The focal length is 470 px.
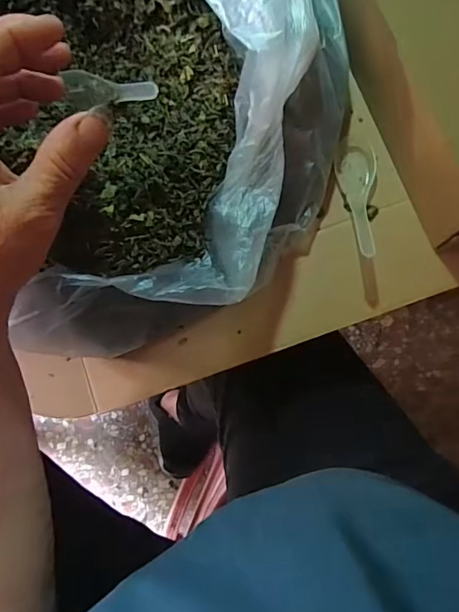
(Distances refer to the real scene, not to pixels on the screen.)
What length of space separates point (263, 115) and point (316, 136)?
0.214ft

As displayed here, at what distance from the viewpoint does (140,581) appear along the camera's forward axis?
24.4 centimetres

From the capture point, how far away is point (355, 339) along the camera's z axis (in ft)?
3.02

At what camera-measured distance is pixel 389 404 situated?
17.64 inches

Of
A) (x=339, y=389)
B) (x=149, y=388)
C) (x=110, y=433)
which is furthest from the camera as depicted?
(x=110, y=433)

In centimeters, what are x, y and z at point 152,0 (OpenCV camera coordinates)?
(-5.2, -20.7, 31.9)

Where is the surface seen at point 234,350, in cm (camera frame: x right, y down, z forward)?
(0.3, 3.4, 36.1)

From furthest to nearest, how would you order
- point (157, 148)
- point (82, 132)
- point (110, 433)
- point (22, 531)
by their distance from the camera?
point (110, 433), point (157, 148), point (22, 531), point (82, 132)

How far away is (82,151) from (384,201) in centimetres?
25.8

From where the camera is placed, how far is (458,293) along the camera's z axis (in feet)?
3.09

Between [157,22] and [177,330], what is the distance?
218 millimetres

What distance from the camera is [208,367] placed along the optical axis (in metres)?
0.36

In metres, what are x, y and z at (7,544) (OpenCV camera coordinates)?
(-0.119, 0.128, 0.252)

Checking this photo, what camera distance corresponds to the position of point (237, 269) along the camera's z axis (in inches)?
11.77

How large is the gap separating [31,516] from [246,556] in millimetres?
127

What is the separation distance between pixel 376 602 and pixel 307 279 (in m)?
0.24

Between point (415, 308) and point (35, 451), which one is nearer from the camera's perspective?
point (35, 451)

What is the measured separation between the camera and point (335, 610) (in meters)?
0.18

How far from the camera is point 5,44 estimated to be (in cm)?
19.9

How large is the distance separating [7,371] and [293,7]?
0.28 m

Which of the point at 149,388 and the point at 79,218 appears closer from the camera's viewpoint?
the point at 79,218

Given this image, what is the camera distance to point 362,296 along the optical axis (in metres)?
0.37

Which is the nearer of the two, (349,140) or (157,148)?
(157,148)
